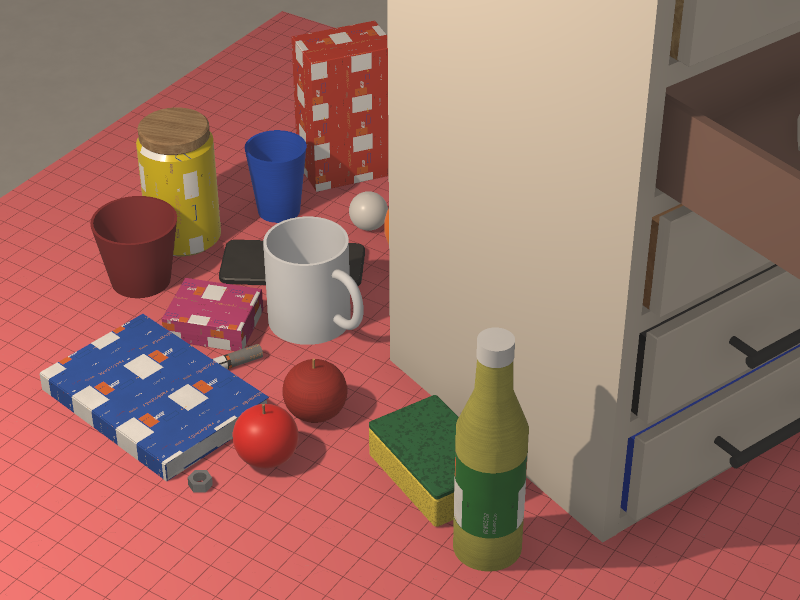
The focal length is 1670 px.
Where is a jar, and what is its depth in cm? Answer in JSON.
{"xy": [181, 174], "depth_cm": 172.4}
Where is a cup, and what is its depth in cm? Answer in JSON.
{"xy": [276, 173], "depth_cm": 179.5}
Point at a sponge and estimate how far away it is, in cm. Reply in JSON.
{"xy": [419, 454], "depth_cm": 148.6}
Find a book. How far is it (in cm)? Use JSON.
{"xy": [152, 395], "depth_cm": 157.9}
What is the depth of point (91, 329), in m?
1.69
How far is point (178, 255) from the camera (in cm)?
178.8
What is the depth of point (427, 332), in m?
1.57
